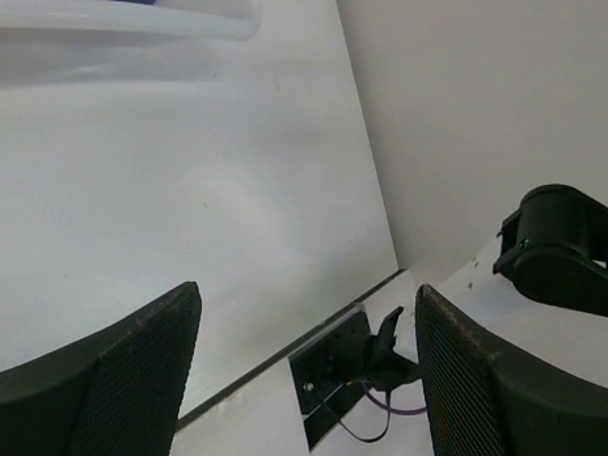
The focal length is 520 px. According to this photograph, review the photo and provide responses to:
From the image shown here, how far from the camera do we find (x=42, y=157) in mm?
436

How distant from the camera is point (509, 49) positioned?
77.7 centimetres

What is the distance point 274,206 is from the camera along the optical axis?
2.205 feet

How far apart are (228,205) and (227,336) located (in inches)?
5.90

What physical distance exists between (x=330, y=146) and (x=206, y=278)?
338 millimetres

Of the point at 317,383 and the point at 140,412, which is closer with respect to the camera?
the point at 140,412

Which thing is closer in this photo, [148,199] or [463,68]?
[148,199]

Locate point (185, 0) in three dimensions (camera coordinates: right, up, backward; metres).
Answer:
(-0.119, 0.228, -0.520)

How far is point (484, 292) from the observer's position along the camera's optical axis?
0.484 metres

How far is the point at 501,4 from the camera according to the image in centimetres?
76.9

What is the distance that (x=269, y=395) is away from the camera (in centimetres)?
60.6

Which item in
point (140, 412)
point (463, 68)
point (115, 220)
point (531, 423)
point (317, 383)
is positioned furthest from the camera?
point (463, 68)

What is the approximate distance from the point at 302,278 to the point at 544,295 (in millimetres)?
336

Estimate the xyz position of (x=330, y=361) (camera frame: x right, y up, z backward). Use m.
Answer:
(0.037, -0.183, -0.708)

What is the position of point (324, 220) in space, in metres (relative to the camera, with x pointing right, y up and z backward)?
(0.030, 0.011, -0.761)

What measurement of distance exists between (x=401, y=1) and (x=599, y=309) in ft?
2.059

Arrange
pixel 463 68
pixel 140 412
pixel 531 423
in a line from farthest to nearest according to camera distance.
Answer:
pixel 463 68 > pixel 140 412 > pixel 531 423

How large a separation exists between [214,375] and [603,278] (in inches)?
15.18

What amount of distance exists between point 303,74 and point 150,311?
0.701 meters

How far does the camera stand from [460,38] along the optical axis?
0.813 m

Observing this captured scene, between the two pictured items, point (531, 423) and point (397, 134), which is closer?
point (531, 423)

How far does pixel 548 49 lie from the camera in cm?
74.7

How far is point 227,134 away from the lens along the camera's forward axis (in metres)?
0.621
